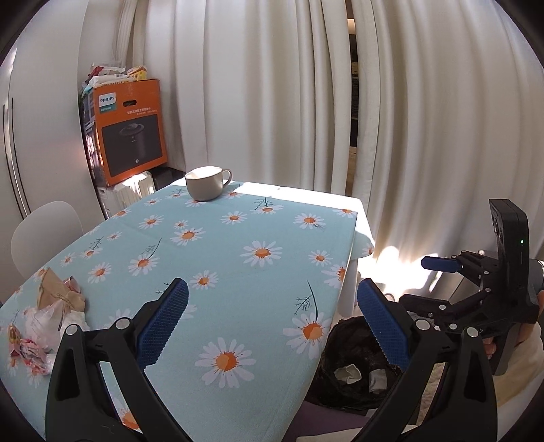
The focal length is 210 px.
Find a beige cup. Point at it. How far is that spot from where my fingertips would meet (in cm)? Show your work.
Where the fingertips would meet: pixel (271, 276), depth ≈ 13.1 cm
Beige cup: pixel (205, 183), depth ≈ 49.3 cm
Forward = object depth - fingertip depth = 49.3 - 13.1 = 36.2 cm
Right of the fingertips ≈ -16.0 cm
Down from the fingertips ≈ -12.8 cm
Straight-line distance = √(forward² + right² + down²) = √(36.2² + (-16.0)² + (-12.8)²) = 41.6 cm
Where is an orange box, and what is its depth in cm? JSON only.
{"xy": [131, 129], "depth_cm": 85.4}
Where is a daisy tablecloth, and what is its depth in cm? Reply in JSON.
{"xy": [237, 238], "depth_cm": 37.6}
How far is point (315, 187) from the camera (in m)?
0.855
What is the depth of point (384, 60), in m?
0.487
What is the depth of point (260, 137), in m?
0.867
